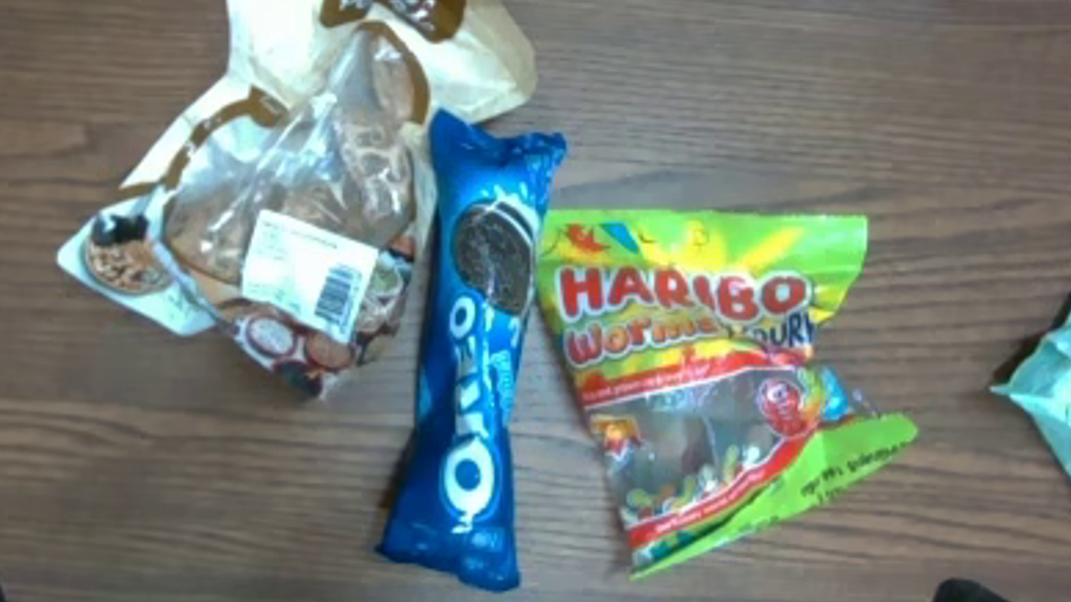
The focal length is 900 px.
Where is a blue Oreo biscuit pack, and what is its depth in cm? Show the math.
Pixel: (445, 534)
Edges: (447, 570), (501, 140)
Apparent size = √((501 − 447)² + (570 − 140)²) = 433 px
True size ≈ 18.1 cm
Depth = focal length × true size ÷ apparent size = 900 × 18.1 ÷ 433 = 37.6 cm
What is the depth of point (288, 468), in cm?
39.5
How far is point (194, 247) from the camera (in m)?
0.361
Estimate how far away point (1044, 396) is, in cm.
39.2
